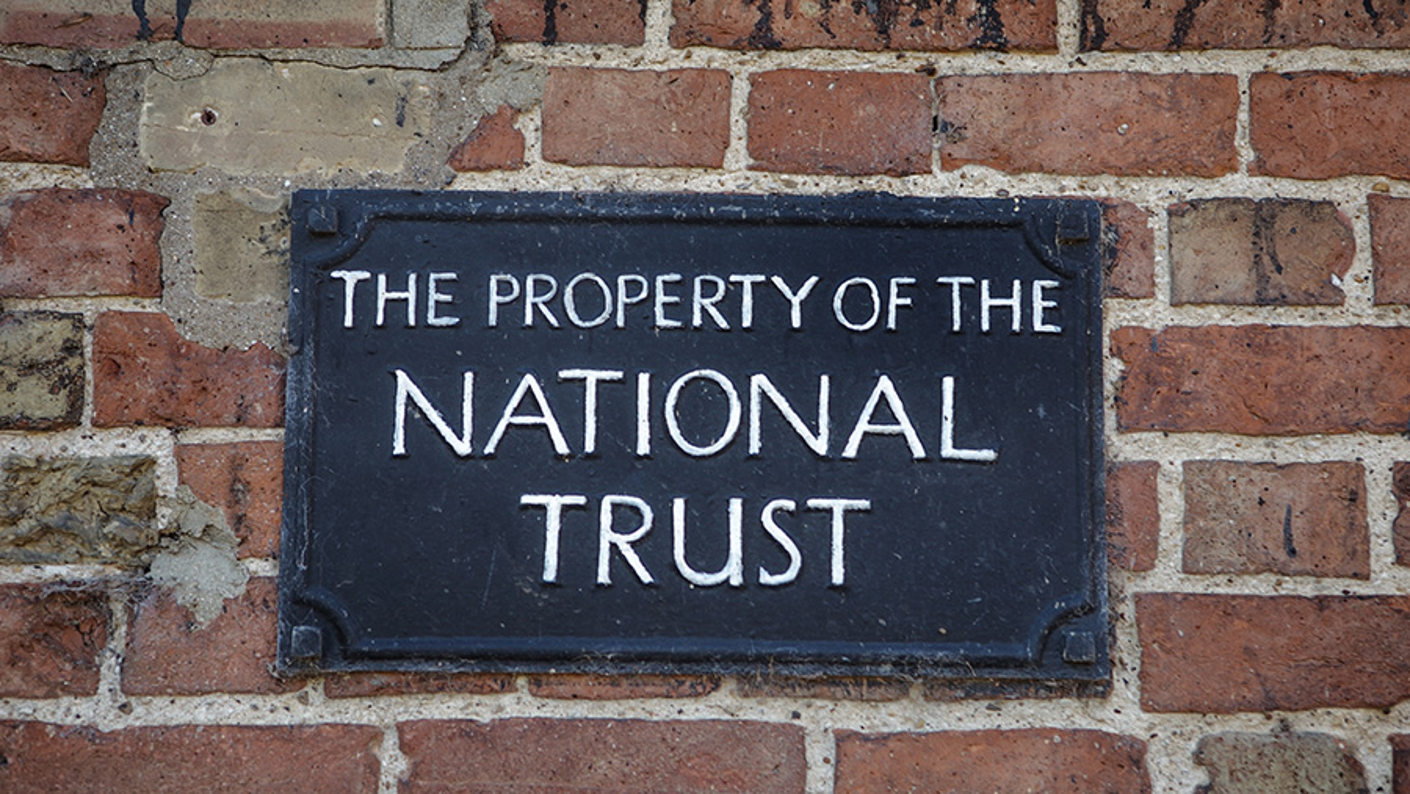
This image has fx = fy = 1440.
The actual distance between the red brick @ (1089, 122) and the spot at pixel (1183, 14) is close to 8.2 cm.
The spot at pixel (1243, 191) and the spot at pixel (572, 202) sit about 37.6 cm from each other.
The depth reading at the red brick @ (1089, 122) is 81.7 cm.
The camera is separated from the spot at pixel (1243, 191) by 80.9 cm.
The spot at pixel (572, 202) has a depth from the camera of 80.9 cm.
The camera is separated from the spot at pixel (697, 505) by 79.2 cm.
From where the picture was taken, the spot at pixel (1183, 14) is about 81.8 cm away.
